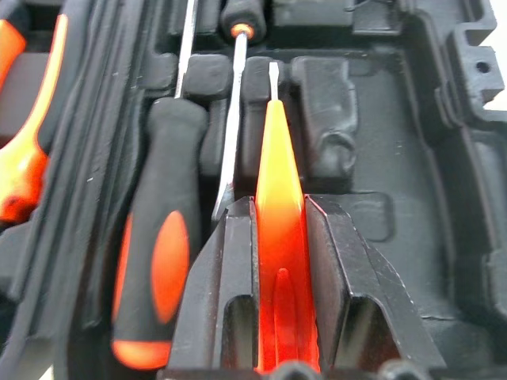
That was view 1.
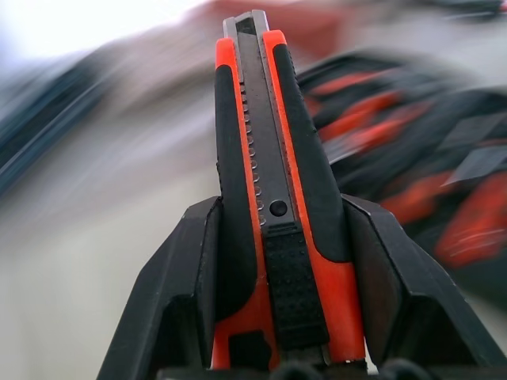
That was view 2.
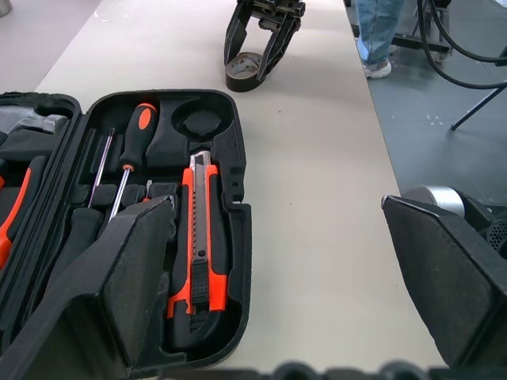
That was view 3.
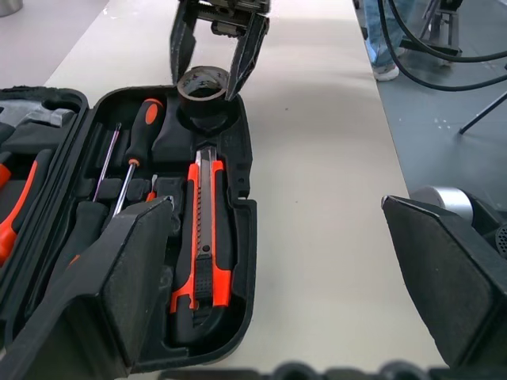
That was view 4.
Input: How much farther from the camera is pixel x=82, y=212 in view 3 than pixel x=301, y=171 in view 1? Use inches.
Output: 4.4 in
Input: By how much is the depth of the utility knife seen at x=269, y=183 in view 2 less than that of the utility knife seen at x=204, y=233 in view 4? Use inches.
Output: 5.0 in
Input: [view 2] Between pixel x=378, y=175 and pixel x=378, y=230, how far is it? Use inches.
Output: 6.0 in
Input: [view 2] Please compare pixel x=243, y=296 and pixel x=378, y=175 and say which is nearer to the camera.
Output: pixel x=243, y=296
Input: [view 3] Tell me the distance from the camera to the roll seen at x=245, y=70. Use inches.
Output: 14.3 in
